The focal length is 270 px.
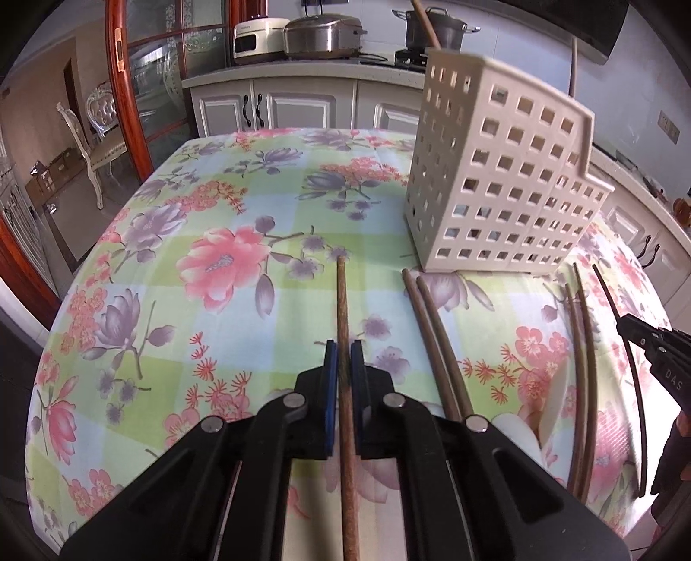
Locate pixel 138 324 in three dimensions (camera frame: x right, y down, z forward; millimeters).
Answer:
(-150, 29, 150)

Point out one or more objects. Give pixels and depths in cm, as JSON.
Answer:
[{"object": "reddish-brown chopstick", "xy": [342, 302], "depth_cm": 15.7}]

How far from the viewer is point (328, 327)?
160 millimetres

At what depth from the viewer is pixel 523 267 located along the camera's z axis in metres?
0.185

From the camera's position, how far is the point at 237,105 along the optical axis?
2.508ft

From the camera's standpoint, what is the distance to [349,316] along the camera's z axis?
16.6 centimetres

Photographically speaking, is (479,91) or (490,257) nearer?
(479,91)

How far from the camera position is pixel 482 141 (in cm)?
10.7

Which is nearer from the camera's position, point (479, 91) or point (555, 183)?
point (479, 91)

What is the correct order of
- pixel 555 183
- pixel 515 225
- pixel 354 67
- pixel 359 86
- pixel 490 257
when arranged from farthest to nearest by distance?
pixel 359 86 → pixel 354 67 → pixel 490 257 → pixel 515 225 → pixel 555 183

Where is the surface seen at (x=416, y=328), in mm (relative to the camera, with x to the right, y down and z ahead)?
(46, 28, 162)

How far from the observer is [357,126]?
2.247 feet

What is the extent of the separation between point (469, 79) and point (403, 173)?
0.671 ft

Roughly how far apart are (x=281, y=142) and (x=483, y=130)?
31.1 centimetres

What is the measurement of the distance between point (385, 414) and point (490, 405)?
10.2 centimetres

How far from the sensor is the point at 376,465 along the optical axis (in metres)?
0.111

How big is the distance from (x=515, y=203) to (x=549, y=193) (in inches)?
1.10

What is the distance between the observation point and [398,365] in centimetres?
14.6
